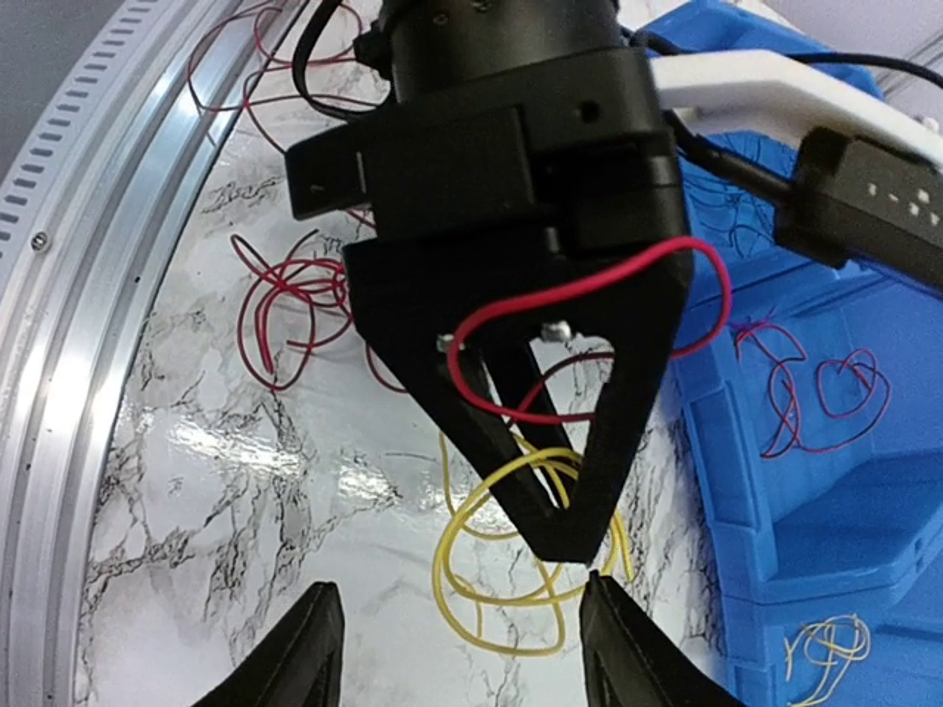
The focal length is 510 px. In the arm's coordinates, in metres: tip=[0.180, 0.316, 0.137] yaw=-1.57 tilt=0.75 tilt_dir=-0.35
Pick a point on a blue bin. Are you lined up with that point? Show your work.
Blue bin: at (731, 220)
Spot straight below the gripper: (375, 535)
Error right in the image ~ 0.233 m
Error up in the image ~ 0.186 m
Image right, in the arm's axes = (cos(yaw), sin(yaw)) = (cos(-1.57), sin(-1.57)) = (0.001, -1.000)
Image up, in the arm's axes = (-sin(yaw), cos(yaw)) = (1.000, 0.001)
Move = error right * image right + error up * image up = 0.233 * (0.001, -1.000) + 0.186 * (1.000, 0.001) = (0.186, -0.233) m
Goal = tip + move = (0.180, 0.316) + (0.186, -0.233) = (0.366, 0.083) m
Distance to move = sqrt(0.186**2 + (-0.233)**2) = 0.298 m
Lined up (within 0.02 m)? 0.298 >= 0.02, so no
